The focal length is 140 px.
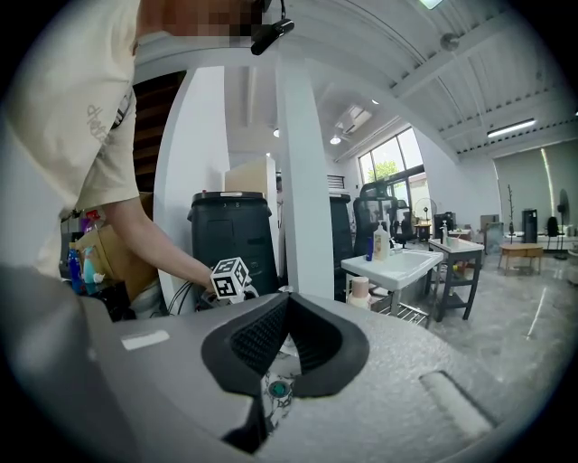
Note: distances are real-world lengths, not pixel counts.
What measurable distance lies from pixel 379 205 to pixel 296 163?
95.7cm

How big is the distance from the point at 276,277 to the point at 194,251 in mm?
594

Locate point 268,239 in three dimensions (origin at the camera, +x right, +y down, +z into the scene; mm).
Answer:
(-143, 70, 949)

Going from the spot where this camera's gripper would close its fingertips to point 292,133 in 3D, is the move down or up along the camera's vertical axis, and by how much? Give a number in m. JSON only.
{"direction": "up", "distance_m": 0.574}

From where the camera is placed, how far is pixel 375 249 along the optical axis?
936mm

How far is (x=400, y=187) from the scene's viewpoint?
4.296 m

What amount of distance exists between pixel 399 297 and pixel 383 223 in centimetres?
58.5

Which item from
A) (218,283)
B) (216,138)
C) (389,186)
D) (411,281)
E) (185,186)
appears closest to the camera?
(218,283)

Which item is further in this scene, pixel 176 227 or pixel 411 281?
pixel 176 227

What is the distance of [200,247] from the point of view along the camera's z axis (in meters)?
0.759

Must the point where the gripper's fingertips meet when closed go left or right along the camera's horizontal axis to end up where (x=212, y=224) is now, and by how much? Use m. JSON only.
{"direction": "left", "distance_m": 0.460}

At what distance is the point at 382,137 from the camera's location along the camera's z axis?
4.176m

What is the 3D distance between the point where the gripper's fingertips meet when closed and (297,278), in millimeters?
602

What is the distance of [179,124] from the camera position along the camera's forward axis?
695 mm

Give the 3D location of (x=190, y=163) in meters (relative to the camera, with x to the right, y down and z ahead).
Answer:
(-0.867, -0.577, 0.983)

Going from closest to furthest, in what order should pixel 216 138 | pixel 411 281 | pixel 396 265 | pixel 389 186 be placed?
pixel 411 281, pixel 396 265, pixel 216 138, pixel 389 186

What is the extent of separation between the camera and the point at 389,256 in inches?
38.10

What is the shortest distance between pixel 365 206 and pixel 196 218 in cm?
136.3

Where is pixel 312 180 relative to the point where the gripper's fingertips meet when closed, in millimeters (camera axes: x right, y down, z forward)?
(130, -306, 579)

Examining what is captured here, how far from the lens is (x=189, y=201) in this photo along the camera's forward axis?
1.005 meters

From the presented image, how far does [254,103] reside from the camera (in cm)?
373.4

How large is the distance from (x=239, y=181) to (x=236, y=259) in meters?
2.057

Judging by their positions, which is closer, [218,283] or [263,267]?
[218,283]

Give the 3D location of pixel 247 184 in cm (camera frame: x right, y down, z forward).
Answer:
(-65.9, -69.1, 204.3)

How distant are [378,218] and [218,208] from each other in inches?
52.75

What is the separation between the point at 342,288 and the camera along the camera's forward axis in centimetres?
105.7

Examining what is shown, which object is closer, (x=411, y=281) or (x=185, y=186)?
(x=411, y=281)
